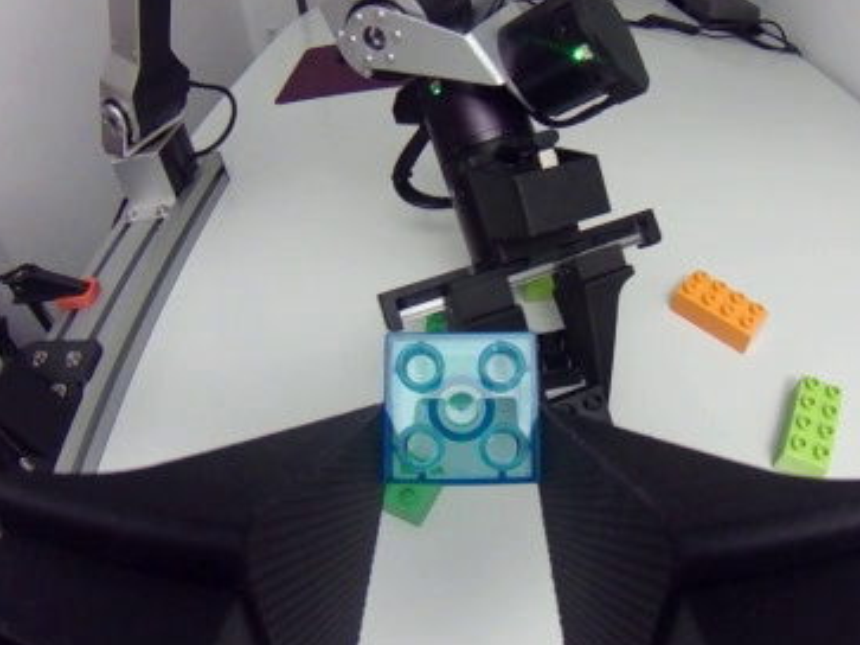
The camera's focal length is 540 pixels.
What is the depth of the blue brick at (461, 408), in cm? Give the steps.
Actual size ≈ 3.1 cm
Endpoints: (461, 333), (461, 484)
Size in the image = 484 - 333 = 151 px
Depth = focal length × actual size / size in the image = 540 × 3.1 / 151 = 11.1 cm
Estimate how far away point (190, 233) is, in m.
0.460
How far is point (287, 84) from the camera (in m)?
0.754
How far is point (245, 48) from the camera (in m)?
2.554
